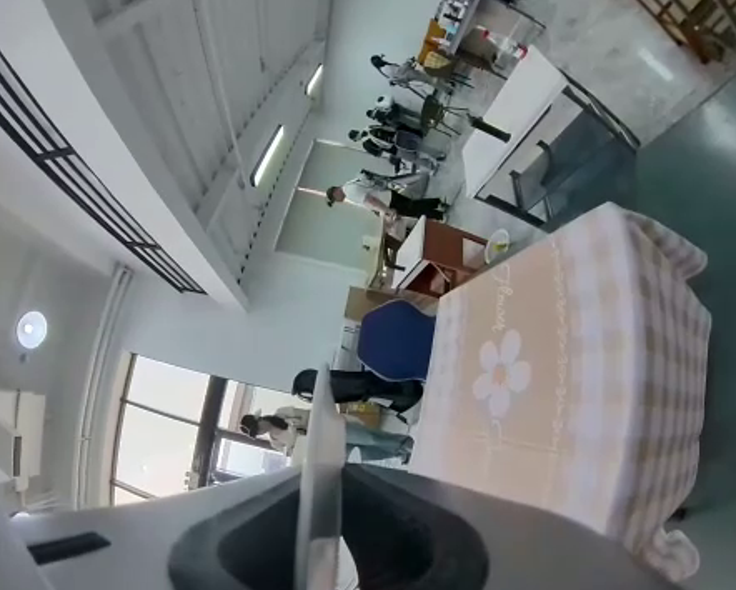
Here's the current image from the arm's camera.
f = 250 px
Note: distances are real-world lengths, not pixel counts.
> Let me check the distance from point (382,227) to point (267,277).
The distance is about 82.1 in.
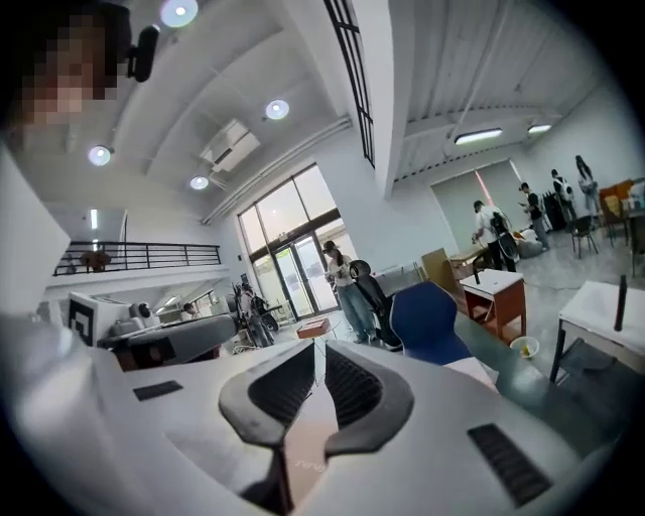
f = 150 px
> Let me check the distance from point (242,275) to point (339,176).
The distance is about 165.6 in.
